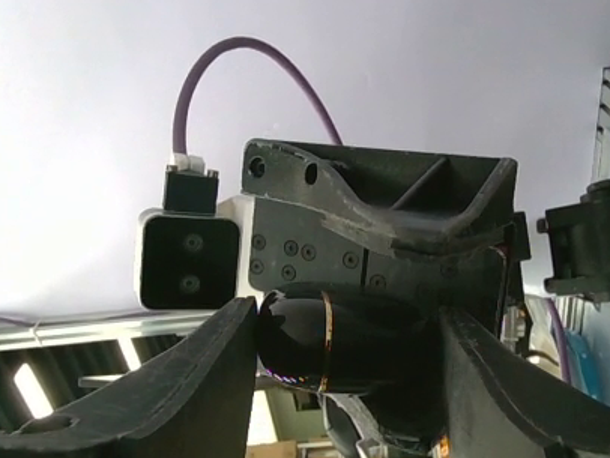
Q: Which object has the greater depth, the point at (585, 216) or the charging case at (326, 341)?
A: Comparing how far the point at (585, 216) and the charging case at (326, 341) are from the camera, the farther is the point at (585, 216).
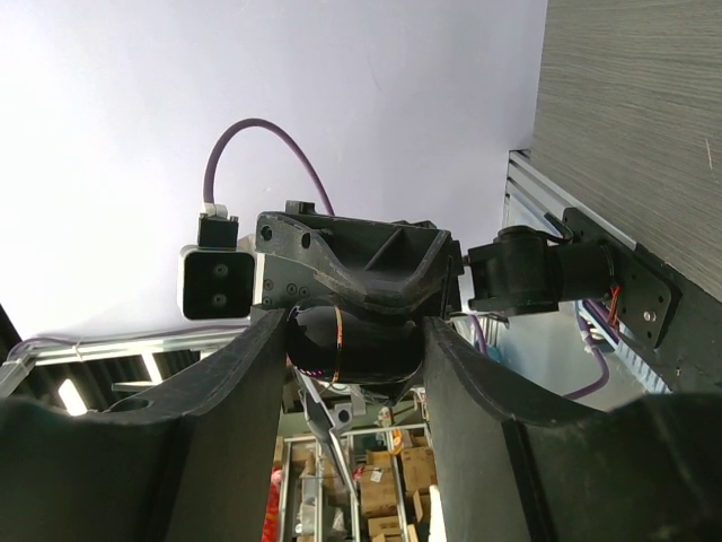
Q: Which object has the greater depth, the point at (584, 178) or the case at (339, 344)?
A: Comparing how far the point at (584, 178) and the case at (339, 344) are from the camera, the farther is the point at (584, 178).
